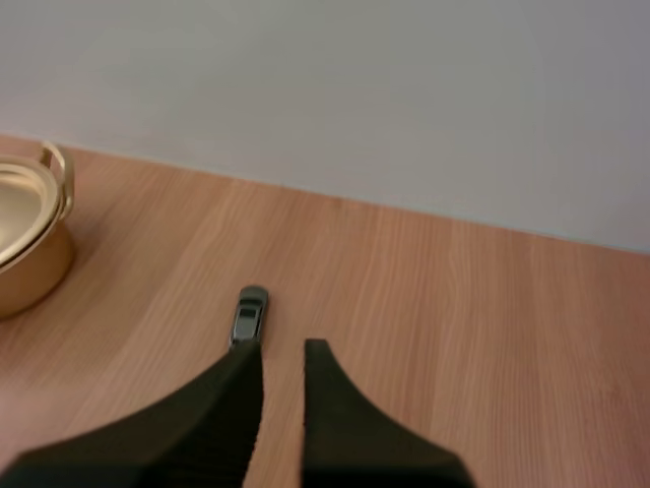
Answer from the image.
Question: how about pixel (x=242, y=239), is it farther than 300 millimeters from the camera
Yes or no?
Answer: yes

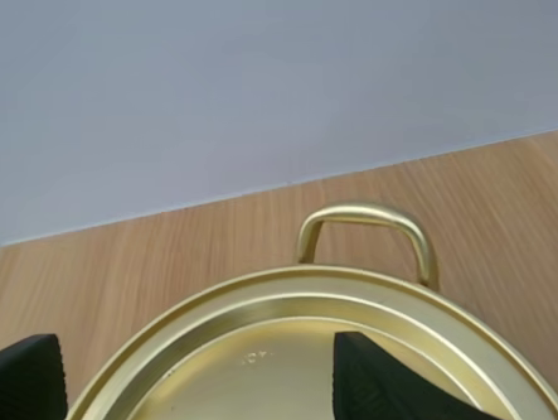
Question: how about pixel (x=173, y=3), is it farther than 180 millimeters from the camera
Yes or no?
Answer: yes

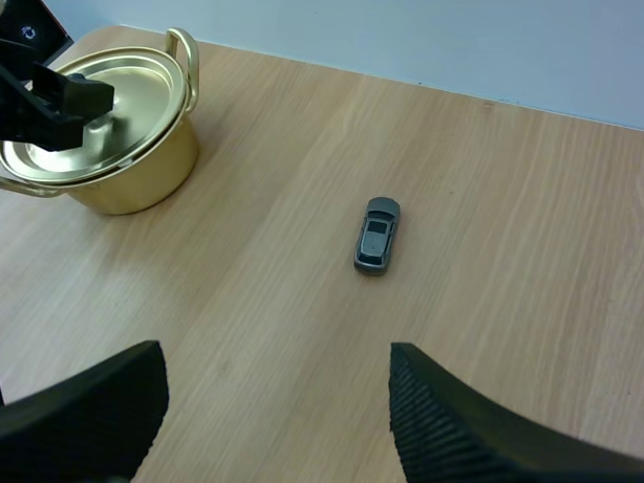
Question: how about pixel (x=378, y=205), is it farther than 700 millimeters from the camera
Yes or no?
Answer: no

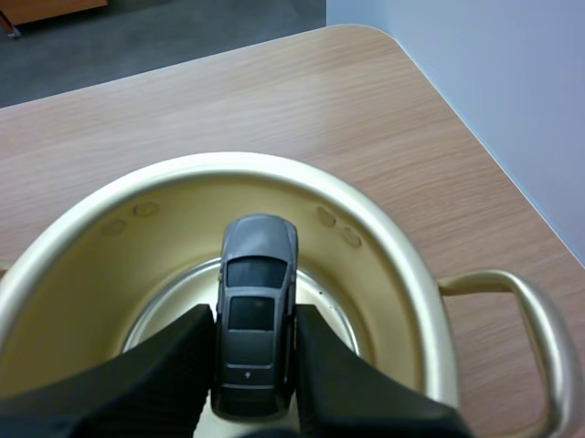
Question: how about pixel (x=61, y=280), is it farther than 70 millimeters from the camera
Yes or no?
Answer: yes

